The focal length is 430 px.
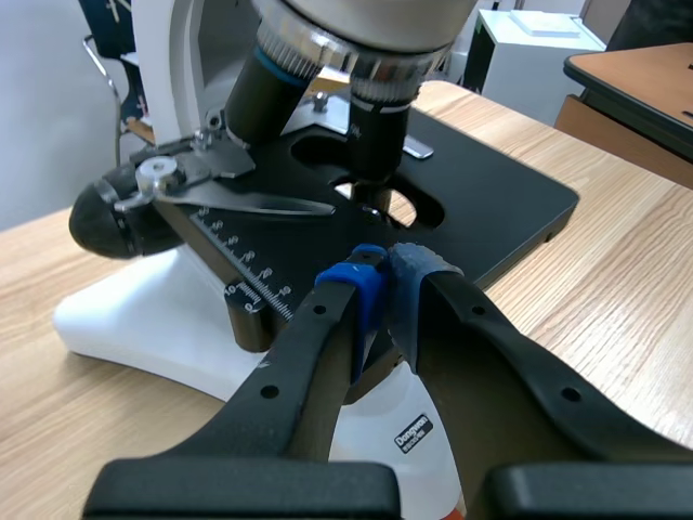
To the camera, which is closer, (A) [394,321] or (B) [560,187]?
(A) [394,321]

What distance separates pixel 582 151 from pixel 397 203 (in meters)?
0.309

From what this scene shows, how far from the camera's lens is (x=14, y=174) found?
111.2 centimetres

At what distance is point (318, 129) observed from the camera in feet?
0.675

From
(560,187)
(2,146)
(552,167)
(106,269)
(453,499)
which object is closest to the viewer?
(560,187)

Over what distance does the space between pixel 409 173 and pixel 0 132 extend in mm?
1287

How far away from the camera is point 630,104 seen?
30.38 inches

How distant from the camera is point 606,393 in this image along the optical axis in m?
0.323

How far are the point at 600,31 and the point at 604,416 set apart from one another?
2248 mm

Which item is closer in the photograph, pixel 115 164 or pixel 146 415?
pixel 146 415

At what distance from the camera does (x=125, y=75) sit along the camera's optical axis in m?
1.133

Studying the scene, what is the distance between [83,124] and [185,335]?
1234 millimetres

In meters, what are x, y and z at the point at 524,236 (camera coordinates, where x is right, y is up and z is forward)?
(0.066, 0.012, 0.160)

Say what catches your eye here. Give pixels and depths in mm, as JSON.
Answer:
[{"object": "objective lens", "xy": [373, 151], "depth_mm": 164}]

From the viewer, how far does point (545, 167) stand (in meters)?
0.555

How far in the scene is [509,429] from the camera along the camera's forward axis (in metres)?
0.075

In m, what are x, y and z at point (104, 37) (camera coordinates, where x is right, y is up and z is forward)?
(-0.599, 0.563, 1.027)

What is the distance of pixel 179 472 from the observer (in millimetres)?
45
